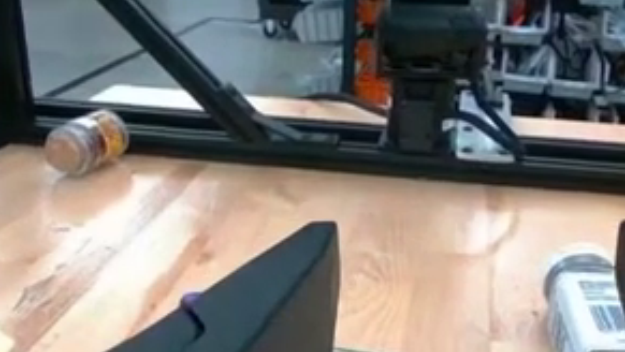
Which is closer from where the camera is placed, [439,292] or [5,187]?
[439,292]

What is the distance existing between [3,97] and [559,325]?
501 millimetres

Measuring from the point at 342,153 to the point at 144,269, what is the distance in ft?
0.65

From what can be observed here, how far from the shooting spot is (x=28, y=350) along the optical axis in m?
0.38

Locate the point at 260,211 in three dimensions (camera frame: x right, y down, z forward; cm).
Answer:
(-3.5, 2.5, 52.2)

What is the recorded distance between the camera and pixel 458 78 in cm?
55.3

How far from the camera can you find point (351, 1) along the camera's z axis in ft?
8.58

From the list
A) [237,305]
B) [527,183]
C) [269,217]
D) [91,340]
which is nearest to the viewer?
[237,305]

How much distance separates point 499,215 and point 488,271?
8.3cm

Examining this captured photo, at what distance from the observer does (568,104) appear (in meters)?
2.07

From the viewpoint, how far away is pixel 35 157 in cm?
61.4

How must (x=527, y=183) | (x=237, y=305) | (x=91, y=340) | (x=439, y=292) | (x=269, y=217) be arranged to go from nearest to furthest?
(x=237, y=305)
(x=91, y=340)
(x=439, y=292)
(x=269, y=217)
(x=527, y=183)

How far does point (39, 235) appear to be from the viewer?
19.40 inches

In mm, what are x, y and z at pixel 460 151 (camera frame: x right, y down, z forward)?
(126, -21, 570)

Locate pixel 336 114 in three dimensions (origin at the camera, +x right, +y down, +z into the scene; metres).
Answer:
(0.025, -0.060, 0.670)

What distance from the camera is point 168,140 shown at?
23.94 inches

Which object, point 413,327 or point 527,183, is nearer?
point 413,327

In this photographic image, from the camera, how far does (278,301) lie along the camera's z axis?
0.08 meters

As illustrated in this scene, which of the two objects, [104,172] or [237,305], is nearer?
[237,305]

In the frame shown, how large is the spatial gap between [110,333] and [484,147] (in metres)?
0.33

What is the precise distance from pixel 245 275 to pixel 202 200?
18.02 inches

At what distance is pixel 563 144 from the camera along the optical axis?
58.8 cm

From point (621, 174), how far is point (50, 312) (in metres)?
0.42
